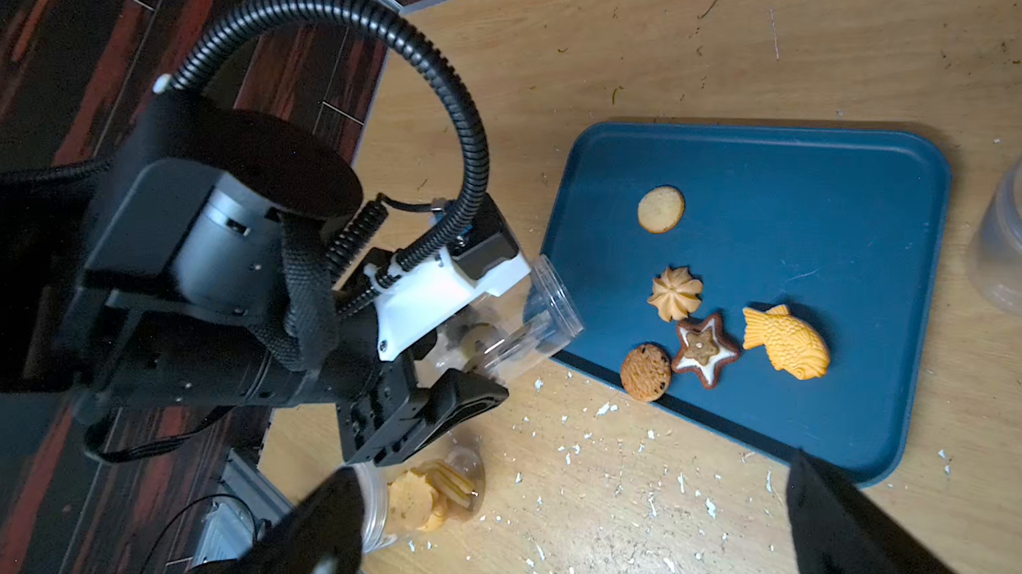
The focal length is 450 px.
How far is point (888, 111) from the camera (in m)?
0.322
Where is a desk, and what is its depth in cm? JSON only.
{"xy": [824, 8], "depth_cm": 36.8}
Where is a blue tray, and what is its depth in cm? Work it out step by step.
Location: (824, 223)
Endpoints: (542, 248), (928, 316)
Size in pixels = √((928 - 542)² + (316 - 248)²) = 392 px
True size ≈ 30.6 cm
Distance from the camera = focal length × true size / size in pixels = 450 × 30.6 / 392 = 35.1 cm
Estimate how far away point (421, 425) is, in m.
0.240
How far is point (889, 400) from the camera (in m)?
0.277
